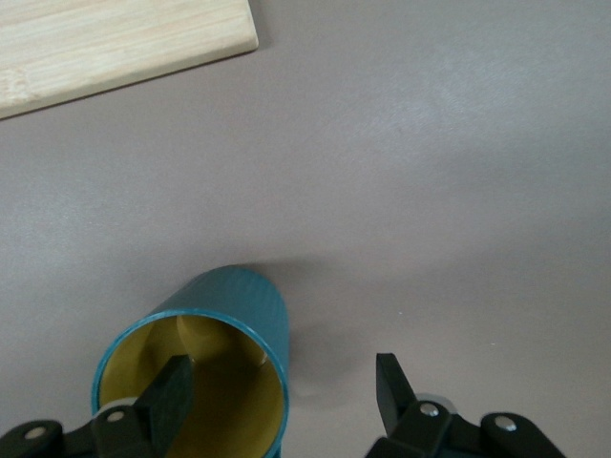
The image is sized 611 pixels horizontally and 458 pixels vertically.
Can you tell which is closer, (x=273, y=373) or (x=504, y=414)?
(x=504, y=414)

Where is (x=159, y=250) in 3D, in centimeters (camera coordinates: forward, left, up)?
(23.7, 9.5, -1.3)

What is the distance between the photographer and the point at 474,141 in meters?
0.234

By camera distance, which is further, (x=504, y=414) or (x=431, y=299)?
(x=431, y=299)

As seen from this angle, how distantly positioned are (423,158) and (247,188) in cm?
11.3

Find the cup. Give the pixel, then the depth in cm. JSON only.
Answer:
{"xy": [249, 302], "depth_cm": 17.4}

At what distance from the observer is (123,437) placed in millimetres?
97

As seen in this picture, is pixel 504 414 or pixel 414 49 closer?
pixel 504 414

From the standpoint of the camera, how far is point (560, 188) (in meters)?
0.239

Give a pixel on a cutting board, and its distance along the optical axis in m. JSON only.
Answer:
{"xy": [115, 38], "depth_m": 0.207}

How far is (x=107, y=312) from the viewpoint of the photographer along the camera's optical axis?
24.0 cm

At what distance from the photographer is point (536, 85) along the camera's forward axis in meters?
0.231

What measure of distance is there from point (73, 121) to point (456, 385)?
0.997ft

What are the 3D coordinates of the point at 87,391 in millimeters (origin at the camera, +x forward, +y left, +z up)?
(246, 148, -109)

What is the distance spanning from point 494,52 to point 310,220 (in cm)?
15.6

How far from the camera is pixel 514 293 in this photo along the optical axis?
24.6 cm

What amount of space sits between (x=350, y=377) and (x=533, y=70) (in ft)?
0.758

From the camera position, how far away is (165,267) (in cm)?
23.8

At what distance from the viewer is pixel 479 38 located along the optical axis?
0.747 ft
